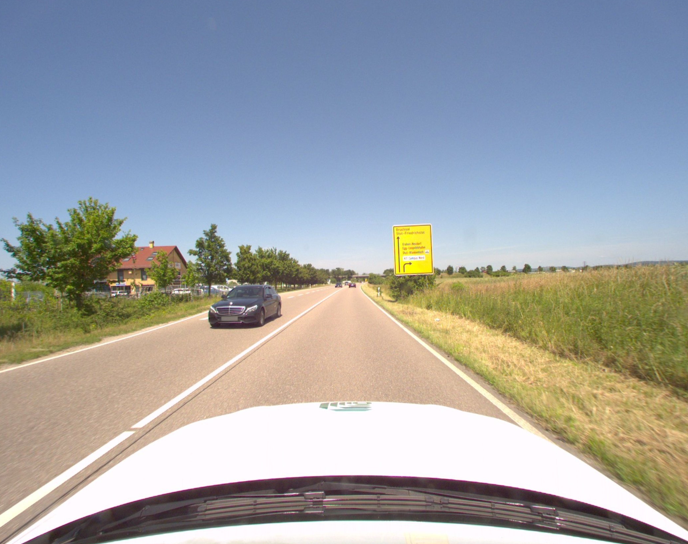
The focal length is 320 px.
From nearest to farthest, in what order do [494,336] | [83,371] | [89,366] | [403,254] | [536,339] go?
[83,371] < [89,366] < [536,339] < [494,336] < [403,254]

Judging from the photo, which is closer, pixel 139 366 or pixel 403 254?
pixel 139 366

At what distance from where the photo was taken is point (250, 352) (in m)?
6.96

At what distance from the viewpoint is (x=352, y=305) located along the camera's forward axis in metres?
20.6

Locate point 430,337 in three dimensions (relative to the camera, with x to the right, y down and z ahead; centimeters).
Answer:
(220, 166, 815)

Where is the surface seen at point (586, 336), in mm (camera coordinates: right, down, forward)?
(4468, 1176, 5932)

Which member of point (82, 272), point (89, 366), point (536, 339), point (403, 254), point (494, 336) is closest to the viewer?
point (89, 366)

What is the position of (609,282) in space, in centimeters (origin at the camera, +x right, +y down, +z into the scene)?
(848, 33, 1033)

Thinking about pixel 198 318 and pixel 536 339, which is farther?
pixel 198 318

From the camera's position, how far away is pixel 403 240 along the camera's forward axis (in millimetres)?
22920

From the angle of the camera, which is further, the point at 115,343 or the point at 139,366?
the point at 115,343

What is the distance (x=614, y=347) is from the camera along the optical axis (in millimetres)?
5667

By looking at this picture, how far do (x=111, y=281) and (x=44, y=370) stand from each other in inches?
512

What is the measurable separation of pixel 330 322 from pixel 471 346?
239 inches

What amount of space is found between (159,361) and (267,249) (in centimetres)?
5252

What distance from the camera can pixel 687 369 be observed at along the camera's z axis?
13.8 ft

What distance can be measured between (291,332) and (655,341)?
797 centimetres

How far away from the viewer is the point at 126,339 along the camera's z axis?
879cm

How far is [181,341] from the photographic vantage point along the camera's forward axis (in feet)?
27.1

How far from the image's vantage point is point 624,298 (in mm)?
7664

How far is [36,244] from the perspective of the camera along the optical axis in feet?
46.4

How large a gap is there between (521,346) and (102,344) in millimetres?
10130

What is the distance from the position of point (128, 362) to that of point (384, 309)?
42.3 ft
